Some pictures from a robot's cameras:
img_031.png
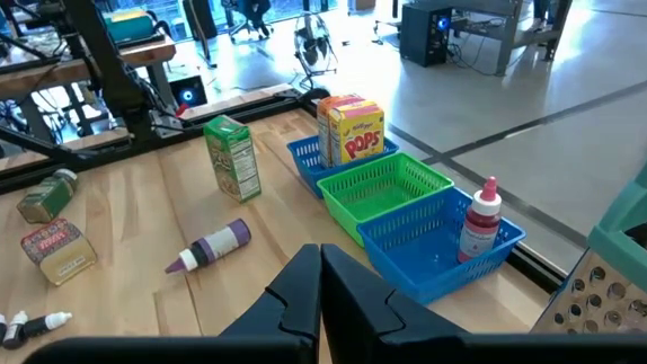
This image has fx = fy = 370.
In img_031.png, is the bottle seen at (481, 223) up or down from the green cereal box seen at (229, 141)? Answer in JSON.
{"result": "down"}
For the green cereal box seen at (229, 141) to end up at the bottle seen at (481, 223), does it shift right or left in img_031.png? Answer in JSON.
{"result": "right"}
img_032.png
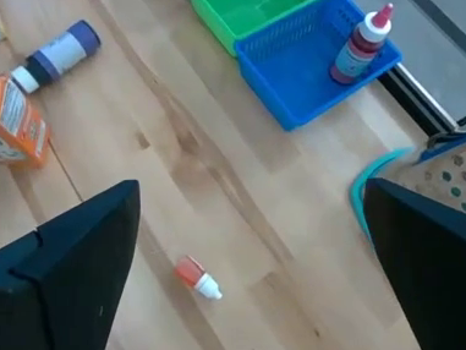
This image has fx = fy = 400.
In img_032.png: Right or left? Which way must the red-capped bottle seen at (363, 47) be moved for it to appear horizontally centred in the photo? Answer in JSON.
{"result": "left"}
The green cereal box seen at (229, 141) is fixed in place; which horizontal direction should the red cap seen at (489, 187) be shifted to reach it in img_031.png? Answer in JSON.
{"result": "left"}
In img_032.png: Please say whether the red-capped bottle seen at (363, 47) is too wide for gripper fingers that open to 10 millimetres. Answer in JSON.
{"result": true}
